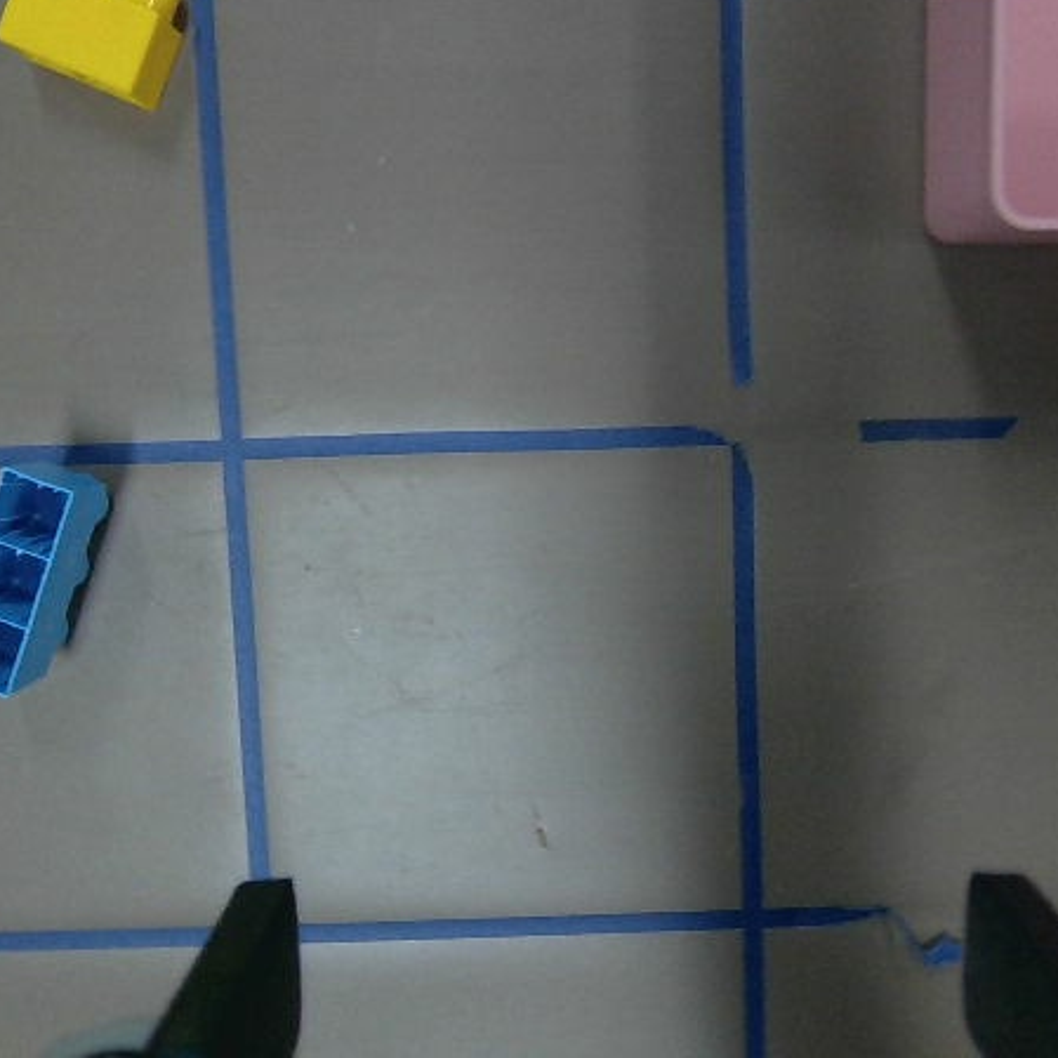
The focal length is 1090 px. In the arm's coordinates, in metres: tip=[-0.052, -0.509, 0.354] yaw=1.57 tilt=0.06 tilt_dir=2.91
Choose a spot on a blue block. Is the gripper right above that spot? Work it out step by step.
Blue block: pixel (31, 561)
Where the gripper would land: (575, 578)
Offset right in the picture ≈ -0.249 m
Offset up in the picture ≈ 0.016 m
Picture right, in the arm's axes = (cos(yaw), sin(yaw)) = (cos(1.57), sin(1.57)) = (0.001, 1.000)
Picture up, in the arm's axes = (-sin(yaw), cos(yaw)) = (-1.000, 0.001)
Move = offset right * picture right + offset up * picture up = -0.249 * (0.001, 1.000) + 0.016 * (-1.000, 0.001) = (-0.016, -0.249) m
Target = tip + move = (-0.052, -0.509) + (-0.016, -0.249) = (-0.068, -0.758) m
Length of the move = sqrt((-0.016)^2 + (-0.249)^2) = 0.250 m
Lined up (within 0.02 m)? 0.250 >= 0.02, so no
